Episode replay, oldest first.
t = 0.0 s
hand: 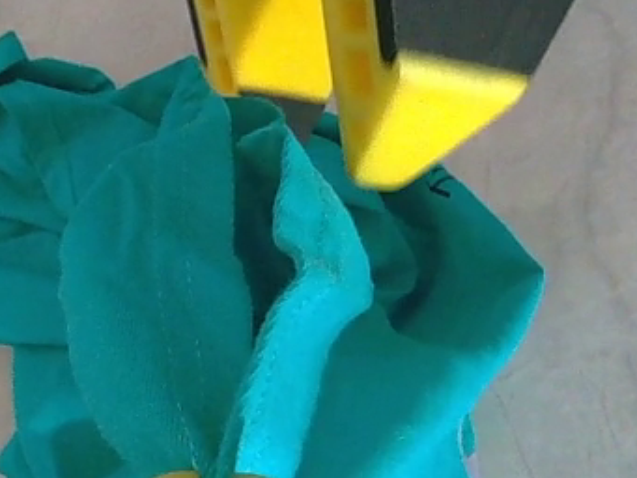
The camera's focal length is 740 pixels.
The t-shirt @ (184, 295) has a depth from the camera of 11.9 cm.
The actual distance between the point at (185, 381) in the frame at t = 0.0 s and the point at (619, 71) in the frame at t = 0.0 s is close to 35.0 cm.
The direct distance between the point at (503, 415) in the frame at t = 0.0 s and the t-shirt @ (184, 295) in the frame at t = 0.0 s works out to 24.7 cm.
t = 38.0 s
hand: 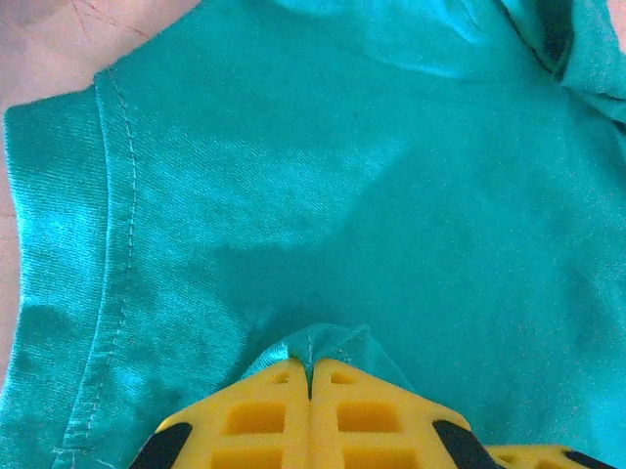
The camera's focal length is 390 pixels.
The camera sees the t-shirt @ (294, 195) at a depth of 11.1 cm.
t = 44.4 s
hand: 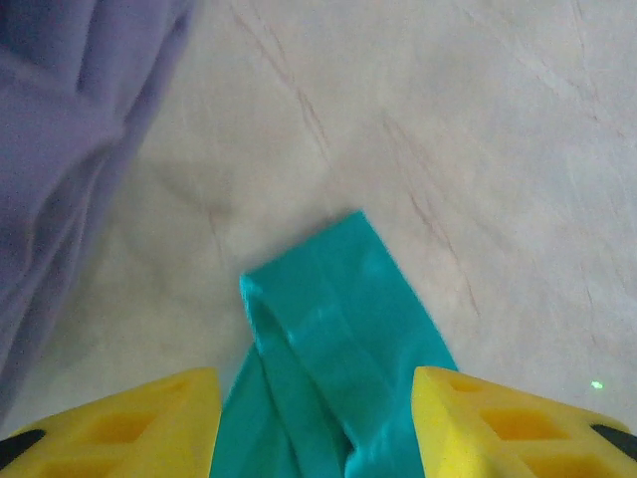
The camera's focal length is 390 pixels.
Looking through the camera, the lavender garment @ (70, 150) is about 6.3 cm away.
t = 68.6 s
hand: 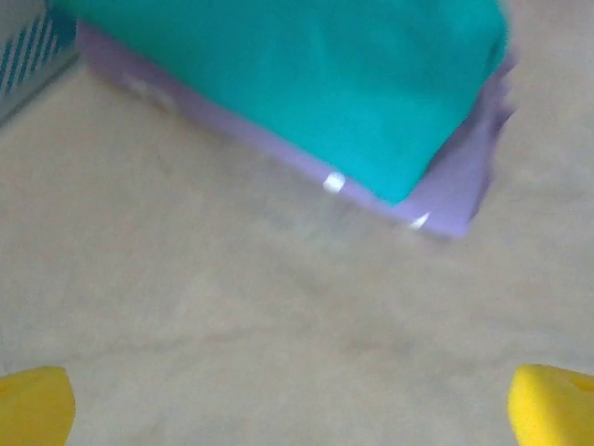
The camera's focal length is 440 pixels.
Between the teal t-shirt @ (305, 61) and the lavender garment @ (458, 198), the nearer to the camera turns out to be the teal t-shirt.
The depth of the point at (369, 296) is 23.2 cm.
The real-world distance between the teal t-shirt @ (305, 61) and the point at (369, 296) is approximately 12.3 cm.
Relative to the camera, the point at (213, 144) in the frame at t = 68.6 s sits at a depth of 25.8 cm.
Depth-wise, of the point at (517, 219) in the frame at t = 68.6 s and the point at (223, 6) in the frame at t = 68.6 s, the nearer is the point at (223, 6) in the frame at t = 68.6 s.
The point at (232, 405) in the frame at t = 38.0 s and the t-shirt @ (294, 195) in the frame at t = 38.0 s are 6.0 cm apart.
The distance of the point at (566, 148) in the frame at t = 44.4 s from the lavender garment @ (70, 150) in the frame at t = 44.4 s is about 15.8 cm.
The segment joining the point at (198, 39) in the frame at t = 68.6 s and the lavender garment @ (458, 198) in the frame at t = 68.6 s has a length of 15.4 cm.
